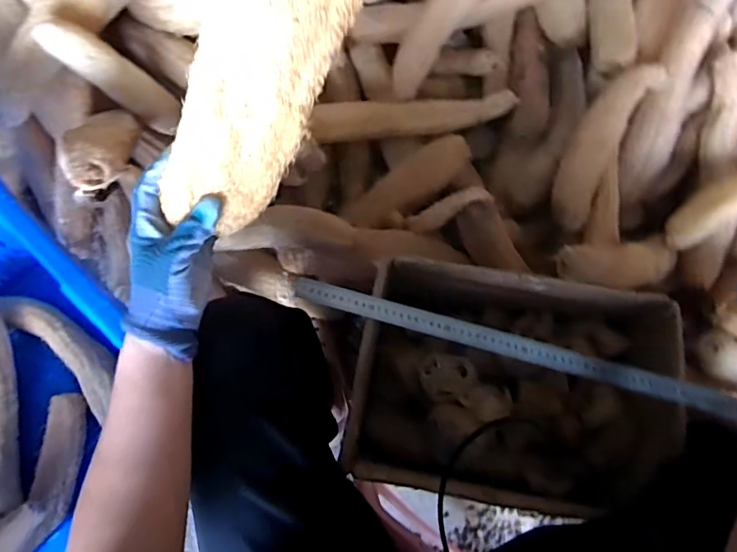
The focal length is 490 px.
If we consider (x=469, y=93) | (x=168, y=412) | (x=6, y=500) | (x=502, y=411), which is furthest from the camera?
(x=469, y=93)

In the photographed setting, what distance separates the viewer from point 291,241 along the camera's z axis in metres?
0.742

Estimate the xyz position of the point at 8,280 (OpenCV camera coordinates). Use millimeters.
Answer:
(-660, 8, 905)

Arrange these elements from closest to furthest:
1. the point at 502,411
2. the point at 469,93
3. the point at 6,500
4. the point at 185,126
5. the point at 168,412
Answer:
the point at 185,126 < the point at 168,412 < the point at 502,411 < the point at 6,500 < the point at 469,93

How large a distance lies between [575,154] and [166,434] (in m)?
0.729

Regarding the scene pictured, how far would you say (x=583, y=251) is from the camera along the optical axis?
68.2 cm

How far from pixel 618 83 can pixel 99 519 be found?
88.4 cm

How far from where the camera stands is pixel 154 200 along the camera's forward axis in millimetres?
417

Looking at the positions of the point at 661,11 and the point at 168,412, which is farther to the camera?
the point at 661,11

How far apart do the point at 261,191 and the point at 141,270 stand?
11.8cm

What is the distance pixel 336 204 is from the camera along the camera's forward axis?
1.019 meters

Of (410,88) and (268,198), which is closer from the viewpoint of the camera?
(268,198)

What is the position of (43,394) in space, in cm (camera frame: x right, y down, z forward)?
(-58.0, 21.2, 88.0)

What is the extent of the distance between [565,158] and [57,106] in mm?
861

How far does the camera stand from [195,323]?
1.400 feet

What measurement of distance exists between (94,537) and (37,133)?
76.9 cm

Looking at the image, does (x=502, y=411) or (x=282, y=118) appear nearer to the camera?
(x=282, y=118)

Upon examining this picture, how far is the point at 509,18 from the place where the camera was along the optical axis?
3.103 ft

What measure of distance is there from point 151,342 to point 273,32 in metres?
0.255

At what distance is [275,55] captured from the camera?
0.350m

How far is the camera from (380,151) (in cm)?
99.2

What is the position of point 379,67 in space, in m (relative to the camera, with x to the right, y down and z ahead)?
(0.022, -0.404, 0.955)

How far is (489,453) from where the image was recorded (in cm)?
73.0
